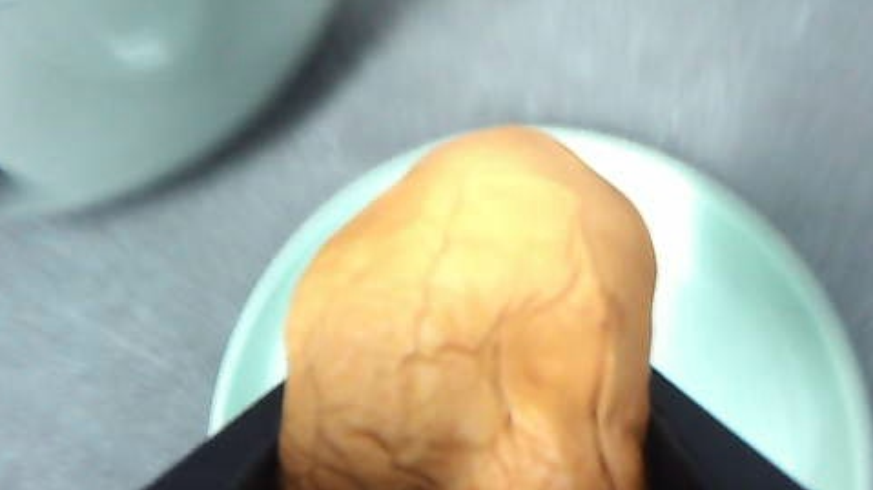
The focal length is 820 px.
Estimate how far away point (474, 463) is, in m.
0.089
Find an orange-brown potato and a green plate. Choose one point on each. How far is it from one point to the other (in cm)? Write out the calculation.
Orange-brown potato: pixel (469, 387), depth ≈ 9.2 cm
Green plate: pixel (748, 332), depth ≈ 27.2 cm
Gap in the image plane ≈ 9.5 cm
Depth gap = 27.2 - 9.2 = 18.0 cm
Total distance = sqrt(gap in the image plane^2 + depth gap^2) = sqrt(9.5^2 + 18.0^2) = 20.4 cm
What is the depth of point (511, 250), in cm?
9.6
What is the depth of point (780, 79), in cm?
30.8
